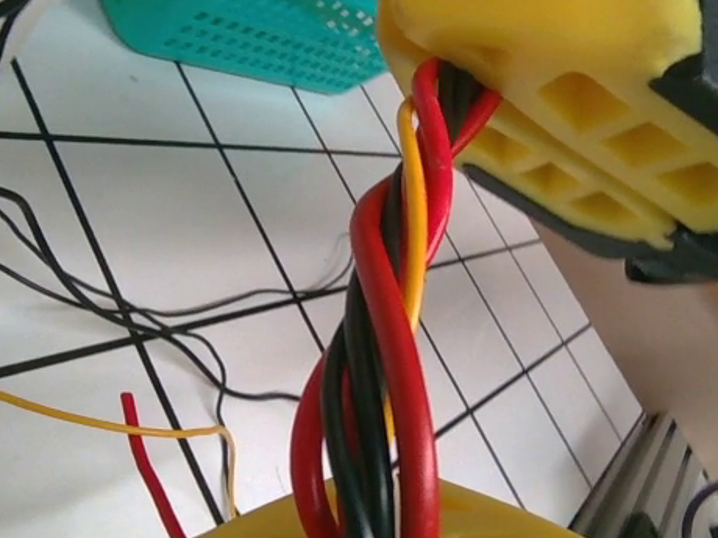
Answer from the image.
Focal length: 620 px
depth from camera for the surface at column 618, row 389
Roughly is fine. 592 mm
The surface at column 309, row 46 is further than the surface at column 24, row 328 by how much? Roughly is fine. 160 mm
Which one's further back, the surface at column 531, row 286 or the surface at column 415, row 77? The surface at column 531, row 286
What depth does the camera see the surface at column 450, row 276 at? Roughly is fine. 465 mm
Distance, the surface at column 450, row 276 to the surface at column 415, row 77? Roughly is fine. 387 mm
